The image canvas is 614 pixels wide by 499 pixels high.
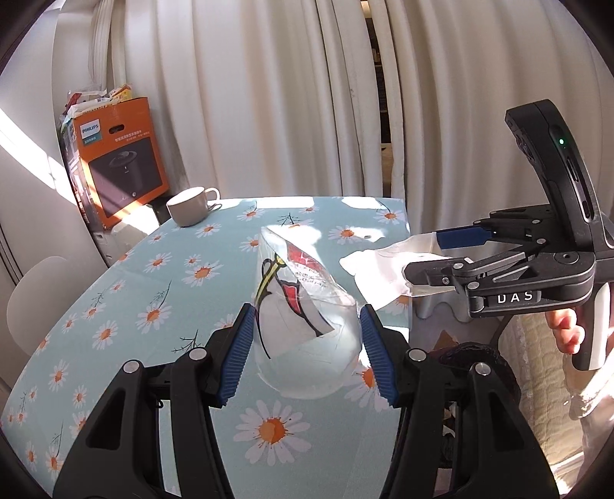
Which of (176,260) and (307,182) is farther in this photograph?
(307,182)

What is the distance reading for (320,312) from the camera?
0.328 feet

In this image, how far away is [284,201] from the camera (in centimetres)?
54.0

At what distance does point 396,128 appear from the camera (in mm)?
647

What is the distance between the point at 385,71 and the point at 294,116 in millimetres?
363

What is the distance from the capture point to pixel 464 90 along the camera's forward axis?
20.14 inches

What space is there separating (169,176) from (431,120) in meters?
1.250

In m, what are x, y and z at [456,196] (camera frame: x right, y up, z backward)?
(0.540, 0.192, -0.714)

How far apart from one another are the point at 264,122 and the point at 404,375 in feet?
3.000

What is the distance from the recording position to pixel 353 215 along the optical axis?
438 millimetres

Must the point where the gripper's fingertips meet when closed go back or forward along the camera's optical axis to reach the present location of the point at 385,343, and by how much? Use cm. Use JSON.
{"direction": "back", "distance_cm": 4.7}

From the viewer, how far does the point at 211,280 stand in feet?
1.071

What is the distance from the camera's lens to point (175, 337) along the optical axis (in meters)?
0.239

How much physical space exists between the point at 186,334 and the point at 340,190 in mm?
695

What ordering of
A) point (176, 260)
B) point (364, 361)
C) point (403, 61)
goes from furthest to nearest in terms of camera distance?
point (403, 61), point (176, 260), point (364, 361)

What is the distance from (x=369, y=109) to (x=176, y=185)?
3.433ft

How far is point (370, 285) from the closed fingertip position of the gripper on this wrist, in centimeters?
6.9

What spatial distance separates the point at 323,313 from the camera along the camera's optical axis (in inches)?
3.94

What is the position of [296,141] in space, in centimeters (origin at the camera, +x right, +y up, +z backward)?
(-3.5, 39.9, -80.3)

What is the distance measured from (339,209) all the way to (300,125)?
0.502 metres

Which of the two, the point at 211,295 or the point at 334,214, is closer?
the point at 211,295

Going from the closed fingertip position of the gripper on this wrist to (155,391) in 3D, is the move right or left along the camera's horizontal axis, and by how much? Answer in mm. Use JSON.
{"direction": "left", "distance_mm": 54}

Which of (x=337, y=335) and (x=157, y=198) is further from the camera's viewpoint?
(x=157, y=198)

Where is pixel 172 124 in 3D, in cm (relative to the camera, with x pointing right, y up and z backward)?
(-64.4, 60.3, -89.1)

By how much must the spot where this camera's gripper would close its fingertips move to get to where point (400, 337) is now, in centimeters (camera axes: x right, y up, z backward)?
(3.9, -0.2, 4.3)

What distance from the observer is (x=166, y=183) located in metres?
1.049

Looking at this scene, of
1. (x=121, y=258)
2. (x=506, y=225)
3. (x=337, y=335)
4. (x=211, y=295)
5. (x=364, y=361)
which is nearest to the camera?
(x=337, y=335)
